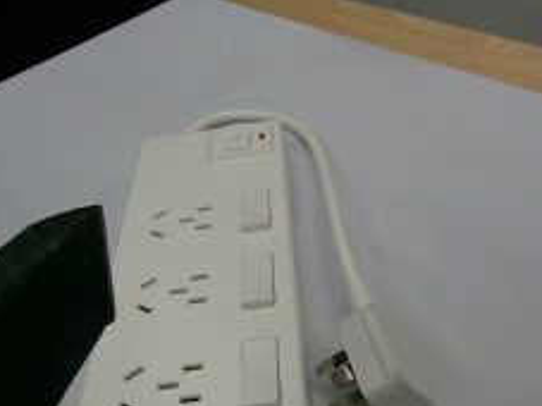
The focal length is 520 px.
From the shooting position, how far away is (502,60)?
403 mm

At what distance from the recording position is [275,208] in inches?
10.13

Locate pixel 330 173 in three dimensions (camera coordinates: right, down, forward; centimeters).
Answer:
(3.3, -1.6, 28.4)

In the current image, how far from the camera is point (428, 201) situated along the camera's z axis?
0.278 m

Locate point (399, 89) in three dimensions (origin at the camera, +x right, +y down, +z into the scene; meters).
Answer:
(0.091, -0.080, 0.360)

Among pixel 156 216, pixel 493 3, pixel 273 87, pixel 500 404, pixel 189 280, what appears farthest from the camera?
pixel 493 3

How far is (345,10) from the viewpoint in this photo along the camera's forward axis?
0.508 meters

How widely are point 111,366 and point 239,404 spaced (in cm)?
5.6

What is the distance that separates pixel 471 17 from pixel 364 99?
4.130ft

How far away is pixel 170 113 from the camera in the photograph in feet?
1.259

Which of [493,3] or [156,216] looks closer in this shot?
[156,216]

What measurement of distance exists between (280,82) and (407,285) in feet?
0.678

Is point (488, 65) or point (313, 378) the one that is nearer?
point (313, 378)

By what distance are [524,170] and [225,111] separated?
0.666 feet

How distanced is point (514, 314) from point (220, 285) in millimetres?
129

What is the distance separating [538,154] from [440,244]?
3.64 inches

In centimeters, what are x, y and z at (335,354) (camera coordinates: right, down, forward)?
(2.5, 5.9, 20.3)

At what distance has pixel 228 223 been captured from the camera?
0.838 feet

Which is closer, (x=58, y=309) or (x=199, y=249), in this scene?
(x=58, y=309)

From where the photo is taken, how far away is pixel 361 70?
385 millimetres

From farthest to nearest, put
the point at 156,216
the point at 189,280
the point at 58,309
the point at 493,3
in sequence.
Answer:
the point at 493,3 → the point at 156,216 → the point at 189,280 → the point at 58,309

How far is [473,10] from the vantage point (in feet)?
4.608

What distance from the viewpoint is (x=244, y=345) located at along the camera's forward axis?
0.670 feet
